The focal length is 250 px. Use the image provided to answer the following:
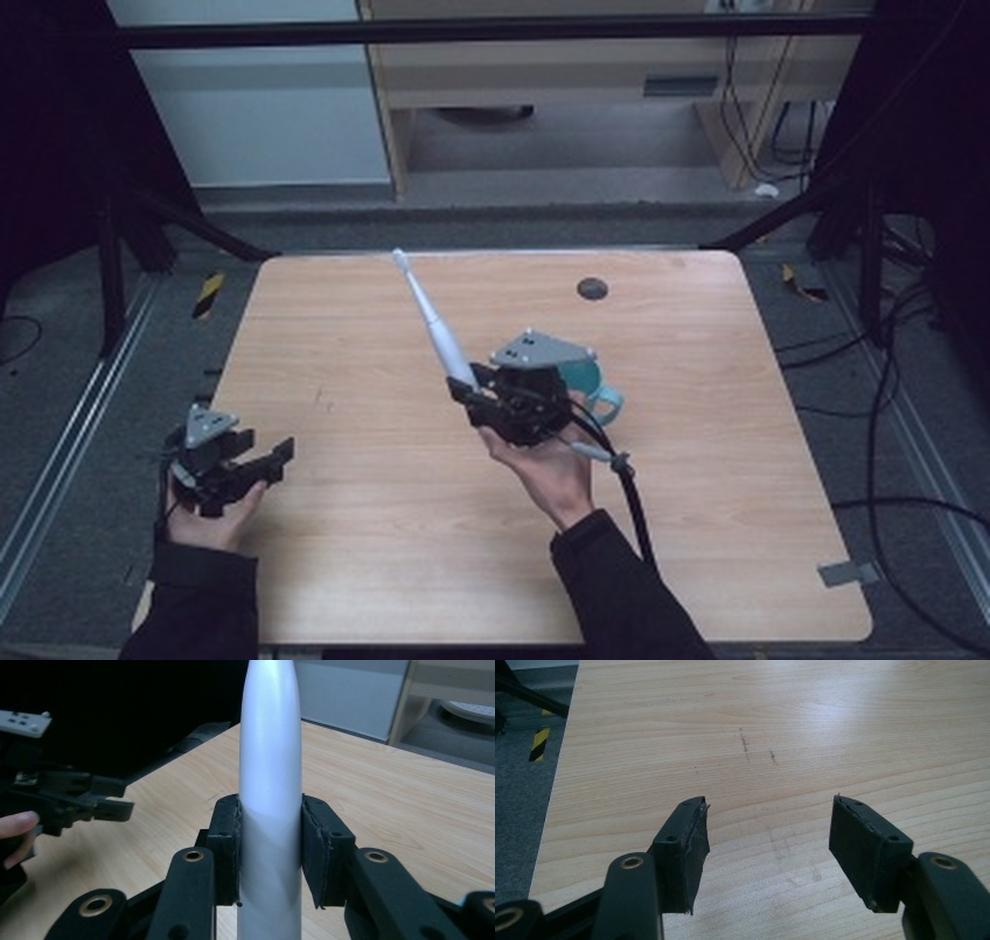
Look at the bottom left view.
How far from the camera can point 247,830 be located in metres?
0.092

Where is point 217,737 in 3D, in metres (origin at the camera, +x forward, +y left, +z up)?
(0.537, 0.062, 0.132)

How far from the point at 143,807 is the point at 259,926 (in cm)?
35.5

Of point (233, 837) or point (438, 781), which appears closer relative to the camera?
point (233, 837)

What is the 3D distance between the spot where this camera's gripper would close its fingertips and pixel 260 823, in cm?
2.2

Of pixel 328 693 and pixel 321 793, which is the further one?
pixel 328 693

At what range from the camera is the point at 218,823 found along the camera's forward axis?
80mm

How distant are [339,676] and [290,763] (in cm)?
141.2

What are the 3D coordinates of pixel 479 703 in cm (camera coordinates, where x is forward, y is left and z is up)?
(104.1, -95.6, 39.6)

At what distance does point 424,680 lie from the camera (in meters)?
1.100

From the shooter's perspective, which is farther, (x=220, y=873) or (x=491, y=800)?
(x=491, y=800)

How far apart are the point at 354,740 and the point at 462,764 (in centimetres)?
116.3

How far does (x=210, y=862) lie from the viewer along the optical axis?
6.7 centimetres

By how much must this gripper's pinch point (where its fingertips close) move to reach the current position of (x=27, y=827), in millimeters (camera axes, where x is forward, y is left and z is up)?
(116, 208, -19)

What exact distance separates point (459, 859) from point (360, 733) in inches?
49.78

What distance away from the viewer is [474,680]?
1004 mm

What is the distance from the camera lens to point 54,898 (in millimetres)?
295

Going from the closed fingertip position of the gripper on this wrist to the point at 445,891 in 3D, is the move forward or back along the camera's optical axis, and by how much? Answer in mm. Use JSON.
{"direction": "forward", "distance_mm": 137}

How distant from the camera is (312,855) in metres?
0.084

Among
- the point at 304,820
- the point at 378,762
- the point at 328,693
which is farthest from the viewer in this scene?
the point at 328,693

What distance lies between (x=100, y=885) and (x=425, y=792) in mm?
443

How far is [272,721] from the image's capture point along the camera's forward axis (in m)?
0.091

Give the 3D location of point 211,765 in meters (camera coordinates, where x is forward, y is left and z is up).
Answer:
(0.464, 0.064, 0.062)

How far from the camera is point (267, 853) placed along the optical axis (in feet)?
0.295

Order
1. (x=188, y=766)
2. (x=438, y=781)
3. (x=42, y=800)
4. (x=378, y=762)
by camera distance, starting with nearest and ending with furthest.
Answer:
1. (x=42, y=800)
2. (x=438, y=781)
3. (x=378, y=762)
4. (x=188, y=766)

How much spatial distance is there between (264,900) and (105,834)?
1.139 ft

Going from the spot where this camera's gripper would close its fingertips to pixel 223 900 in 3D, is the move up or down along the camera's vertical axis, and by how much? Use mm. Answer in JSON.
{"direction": "down", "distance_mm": 24}
